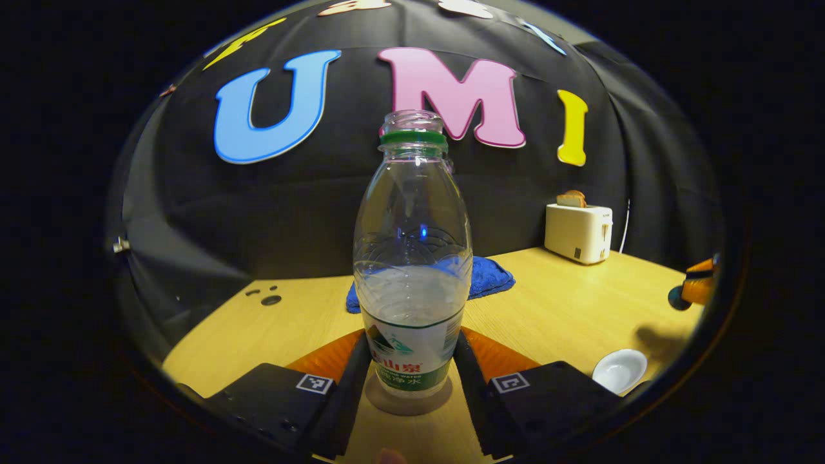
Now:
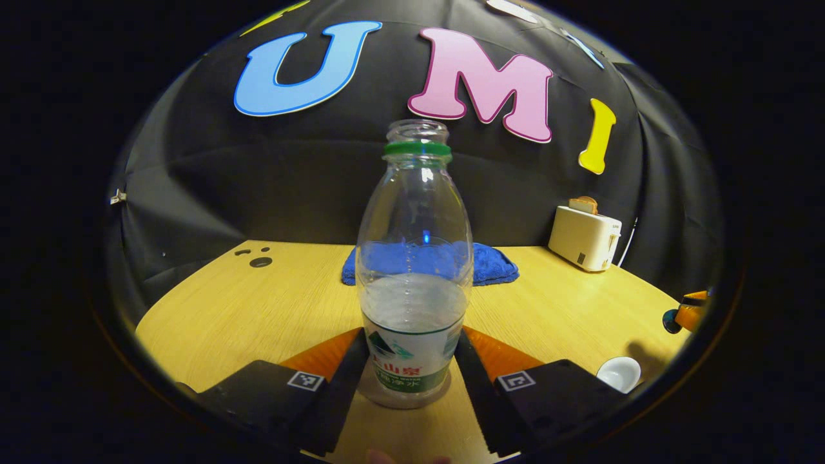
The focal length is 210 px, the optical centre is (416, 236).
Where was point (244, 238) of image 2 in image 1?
[252, 279]
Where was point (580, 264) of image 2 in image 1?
[577, 258]
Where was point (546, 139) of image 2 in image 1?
[521, 143]
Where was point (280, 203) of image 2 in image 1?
[279, 243]
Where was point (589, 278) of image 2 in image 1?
[588, 271]
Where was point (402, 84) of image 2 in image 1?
[370, 114]
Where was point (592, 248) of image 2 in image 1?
[586, 241]
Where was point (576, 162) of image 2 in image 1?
[555, 158]
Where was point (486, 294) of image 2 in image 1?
[483, 305]
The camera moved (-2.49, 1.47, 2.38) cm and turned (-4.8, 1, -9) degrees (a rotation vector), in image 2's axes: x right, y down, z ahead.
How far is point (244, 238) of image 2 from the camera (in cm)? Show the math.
Match in image 1: (252, 279)
Lens distortion: too large to triangulate
Depth by eye ≈ 41.3 cm
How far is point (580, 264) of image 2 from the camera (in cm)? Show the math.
Match in image 1: (577, 258)
Lens distortion: too large to triangulate
Depth by eye ≈ 41.9 cm
